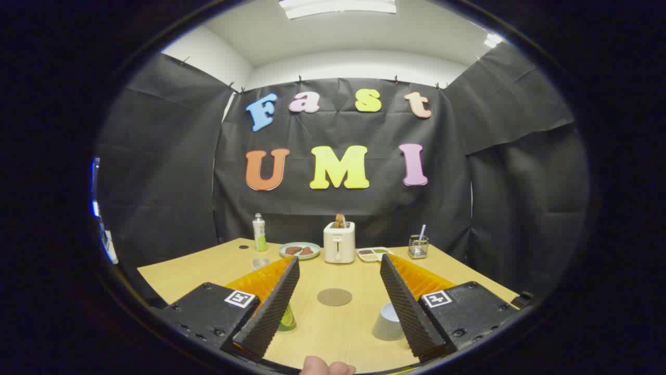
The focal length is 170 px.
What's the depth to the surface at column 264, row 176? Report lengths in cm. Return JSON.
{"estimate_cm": 98.8}
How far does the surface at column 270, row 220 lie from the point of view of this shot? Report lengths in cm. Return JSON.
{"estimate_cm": 94.0}
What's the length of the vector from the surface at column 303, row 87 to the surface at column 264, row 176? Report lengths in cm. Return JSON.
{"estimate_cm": 86.3}
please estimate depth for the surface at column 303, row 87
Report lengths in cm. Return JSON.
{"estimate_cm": 106.4}
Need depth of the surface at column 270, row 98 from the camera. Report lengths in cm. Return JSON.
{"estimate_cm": 106.2}
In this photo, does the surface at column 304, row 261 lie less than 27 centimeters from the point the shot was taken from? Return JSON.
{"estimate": false}
